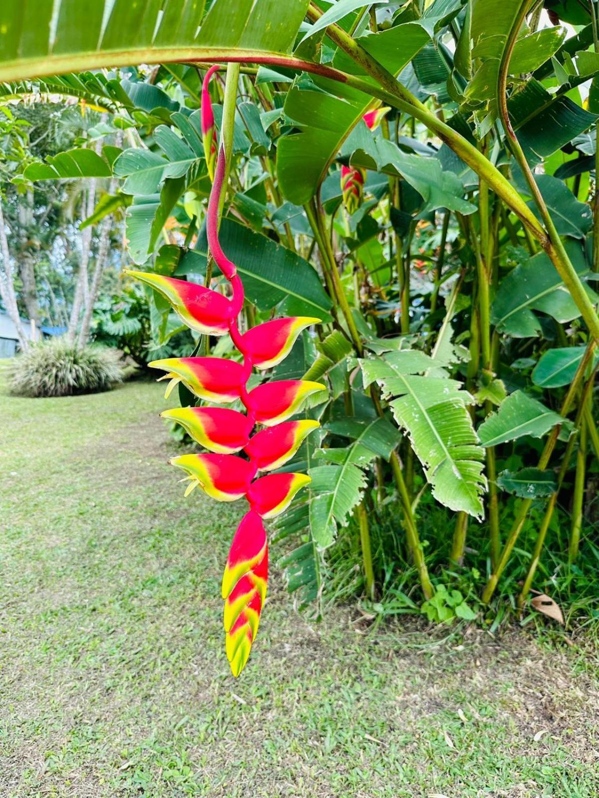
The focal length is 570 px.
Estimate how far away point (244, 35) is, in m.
0.635
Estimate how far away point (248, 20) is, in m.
0.631
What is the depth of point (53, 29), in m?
0.527
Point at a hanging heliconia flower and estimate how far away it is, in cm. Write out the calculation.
Location: (239, 426)
Edge pixels: (210, 72), (243, 666)
Apparent size = sqrt((243 - 210)^2 + (666 - 72)^2) = 595 px
True size ≈ 63.9 cm
Depth = focal length * true size / apparent size = 570 * 63.9 / 595 = 61.2 cm
